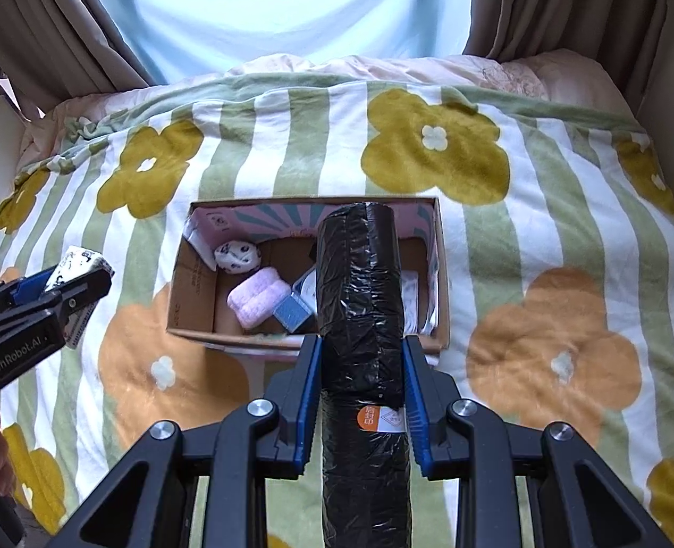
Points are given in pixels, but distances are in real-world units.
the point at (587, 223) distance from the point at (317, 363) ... 0.45m
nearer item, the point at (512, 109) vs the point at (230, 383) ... the point at (230, 383)
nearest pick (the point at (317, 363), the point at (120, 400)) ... the point at (317, 363)
